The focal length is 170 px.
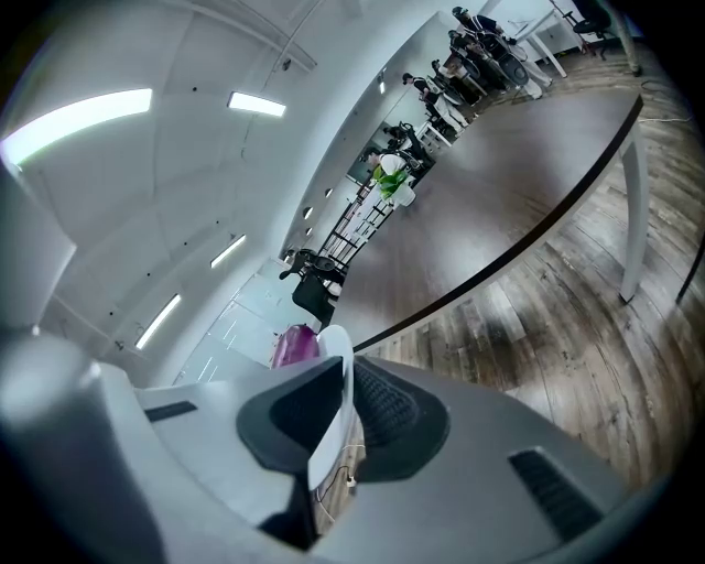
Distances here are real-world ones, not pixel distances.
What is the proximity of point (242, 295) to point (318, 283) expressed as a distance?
367.2 centimetres

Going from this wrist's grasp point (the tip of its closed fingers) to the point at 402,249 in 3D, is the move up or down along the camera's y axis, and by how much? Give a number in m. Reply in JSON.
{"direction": "up", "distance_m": 0.151}

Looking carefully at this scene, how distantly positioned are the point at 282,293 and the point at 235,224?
98.56 inches

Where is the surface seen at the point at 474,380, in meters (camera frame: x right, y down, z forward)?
(0.657, 0.550, 0.685)

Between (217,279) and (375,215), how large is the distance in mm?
4863

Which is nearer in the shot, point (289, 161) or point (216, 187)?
point (216, 187)

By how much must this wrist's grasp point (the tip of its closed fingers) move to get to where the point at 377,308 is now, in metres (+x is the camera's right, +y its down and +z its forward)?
(0.085, 0.040, 0.379)

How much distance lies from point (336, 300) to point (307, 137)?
3.798m

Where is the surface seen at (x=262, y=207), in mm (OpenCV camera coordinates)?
(-2651, -2103, 4454)

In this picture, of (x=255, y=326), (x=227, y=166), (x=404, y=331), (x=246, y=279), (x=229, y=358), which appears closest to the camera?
(x=404, y=331)

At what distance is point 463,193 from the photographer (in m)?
0.390

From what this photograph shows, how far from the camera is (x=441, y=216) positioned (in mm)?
443

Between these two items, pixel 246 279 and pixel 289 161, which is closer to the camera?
pixel 289 161

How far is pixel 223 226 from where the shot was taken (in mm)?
3728

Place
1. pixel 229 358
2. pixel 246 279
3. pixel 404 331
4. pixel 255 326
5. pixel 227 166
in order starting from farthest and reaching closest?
pixel 246 279 > pixel 255 326 > pixel 229 358 > pixel 227 166 > pixel 404 331

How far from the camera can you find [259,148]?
283.7 centimetres

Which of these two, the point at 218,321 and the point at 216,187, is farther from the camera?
the point at 218,321

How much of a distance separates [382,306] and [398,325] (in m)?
0.107

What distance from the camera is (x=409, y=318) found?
34.0 cm

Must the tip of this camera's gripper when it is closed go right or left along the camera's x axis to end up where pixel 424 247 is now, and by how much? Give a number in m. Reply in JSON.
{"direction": "right", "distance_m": 0.212}

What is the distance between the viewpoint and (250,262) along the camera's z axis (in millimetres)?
4967

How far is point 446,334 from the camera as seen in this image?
3.358ft

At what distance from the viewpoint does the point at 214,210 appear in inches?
123.50

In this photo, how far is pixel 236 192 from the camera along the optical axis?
3383 mm

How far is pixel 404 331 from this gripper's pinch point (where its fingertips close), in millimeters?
308

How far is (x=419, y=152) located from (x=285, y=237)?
464.2cm

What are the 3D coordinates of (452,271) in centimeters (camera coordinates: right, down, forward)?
(19.7, -1.2, 29.5)
